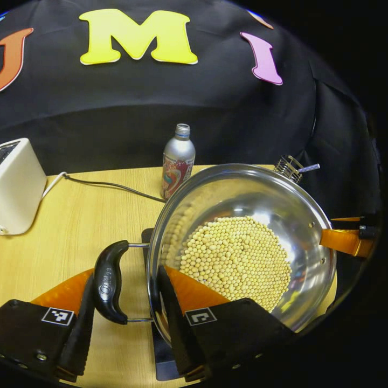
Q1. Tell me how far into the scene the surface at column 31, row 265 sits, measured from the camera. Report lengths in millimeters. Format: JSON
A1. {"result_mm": 180}

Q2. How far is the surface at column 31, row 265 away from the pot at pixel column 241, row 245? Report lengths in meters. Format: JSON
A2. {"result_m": 0.356}

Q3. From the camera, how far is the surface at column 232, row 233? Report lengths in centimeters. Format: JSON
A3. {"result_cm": 22.8}

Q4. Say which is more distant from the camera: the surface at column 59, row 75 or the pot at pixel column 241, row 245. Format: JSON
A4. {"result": "surface at column 59, row 75"}

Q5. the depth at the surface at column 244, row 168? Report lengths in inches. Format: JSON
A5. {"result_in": 8.6}

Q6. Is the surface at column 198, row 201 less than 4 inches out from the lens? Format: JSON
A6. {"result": false}

